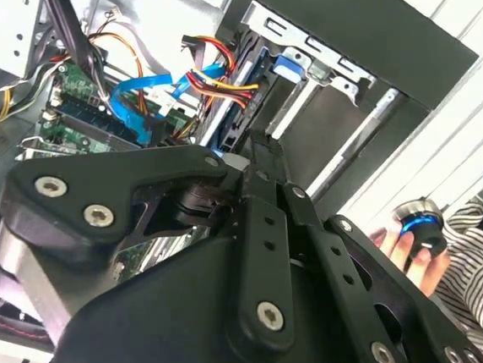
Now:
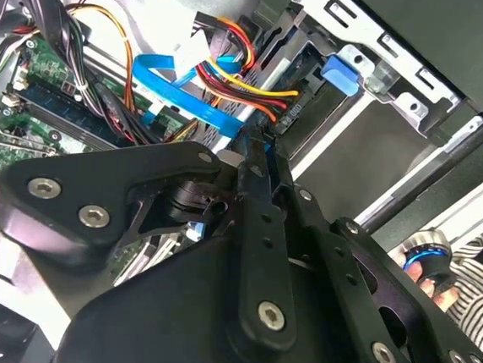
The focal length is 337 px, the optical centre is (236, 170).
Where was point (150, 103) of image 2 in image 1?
[160, 107]
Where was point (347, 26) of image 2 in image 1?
[281, 35]
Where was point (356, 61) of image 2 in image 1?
[297, 58]
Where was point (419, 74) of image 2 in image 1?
[340, 62]
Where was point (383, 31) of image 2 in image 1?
[308, 36]
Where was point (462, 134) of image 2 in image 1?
[384, 103]
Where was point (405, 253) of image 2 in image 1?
[400, 221]
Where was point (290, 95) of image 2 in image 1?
[252, 88]
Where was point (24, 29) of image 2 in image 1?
[57, 57]
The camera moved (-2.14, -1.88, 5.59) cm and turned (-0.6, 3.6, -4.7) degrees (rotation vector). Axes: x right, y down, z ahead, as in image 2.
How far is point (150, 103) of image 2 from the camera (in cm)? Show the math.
Same point in image 1: (160, 107)
Lens distortion: small
Without the rotation = (160, 107) rotated by (0.6, -3.6, 4.7) degrees = (143, 95)
Parallax in y = 95 - 103 = -8 px, too small to triangulate
Estimated depth ≈ 26.1 cm
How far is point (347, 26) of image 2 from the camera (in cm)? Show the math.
Same point in image 1: (281, 35)
Lens distortion: small
Without the rotation = (281, 35) rotated by (0.6, -3.6, 4.7) degrees = (271, 35)
Parallax in x = 271 - 347 = -76 px
Pixels from centre = 271 - 236 = 35 px
Depth = (focal length × move right - pixels from centre × move ahead) / parallax = (337 × (-2.14) - 35 × 5.59) / (-76) = (-721.18 - 195.65) / (-76) = -916.83 / (-76) = 12.1 cm
